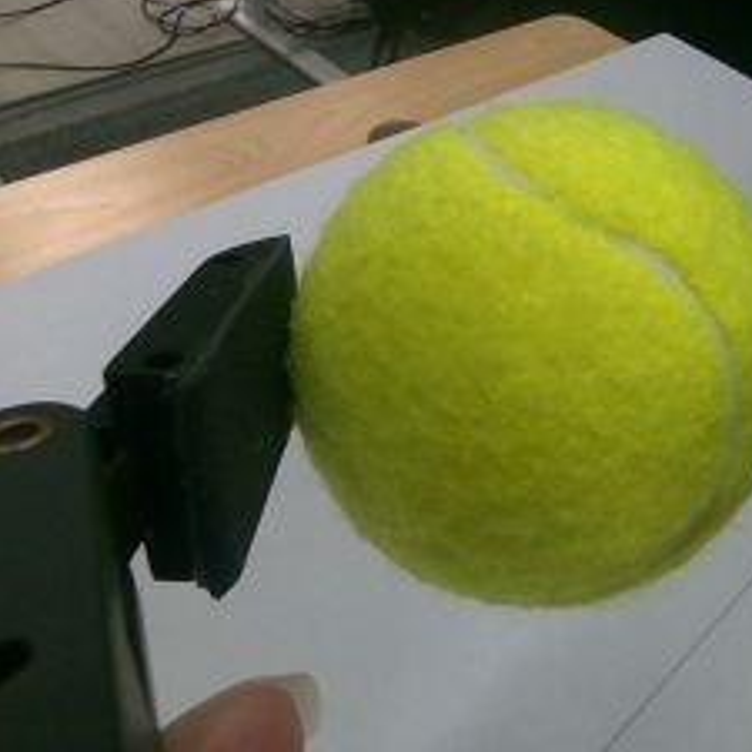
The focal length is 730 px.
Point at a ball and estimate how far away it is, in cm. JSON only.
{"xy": [539, 352], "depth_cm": 8.1}
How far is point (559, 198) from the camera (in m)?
0.084
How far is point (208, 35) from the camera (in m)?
1.842
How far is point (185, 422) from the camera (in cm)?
7.5
